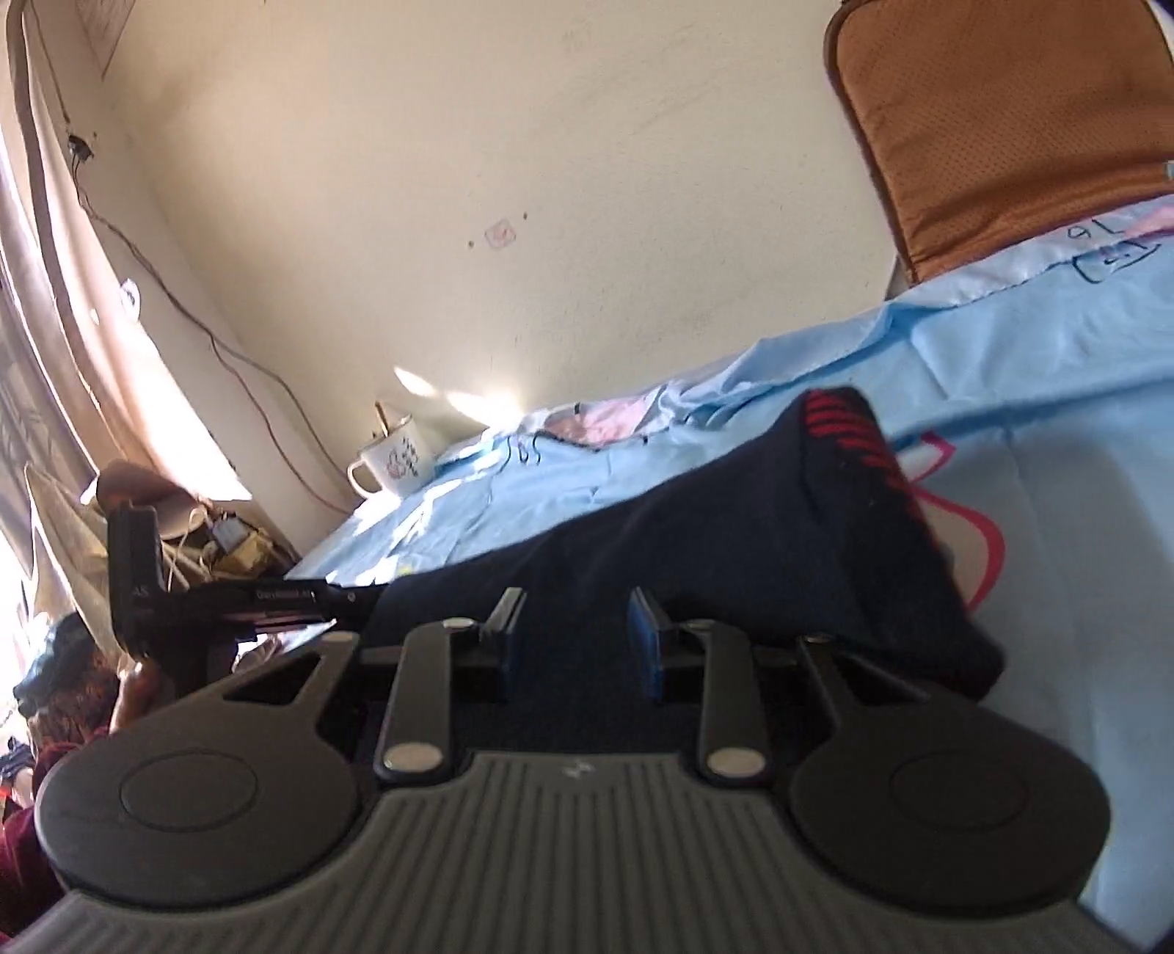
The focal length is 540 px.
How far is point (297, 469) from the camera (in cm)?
78.5
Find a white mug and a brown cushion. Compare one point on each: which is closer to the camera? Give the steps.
White mug: at (397, 459), depth ~ 62.8 cm
Brown cushion: at (927, 74), depth ~ 23.1 cm
Depths: 23.1 < 62.8
Answer: brown cushion
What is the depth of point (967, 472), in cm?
17.5
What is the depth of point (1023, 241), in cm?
26.7
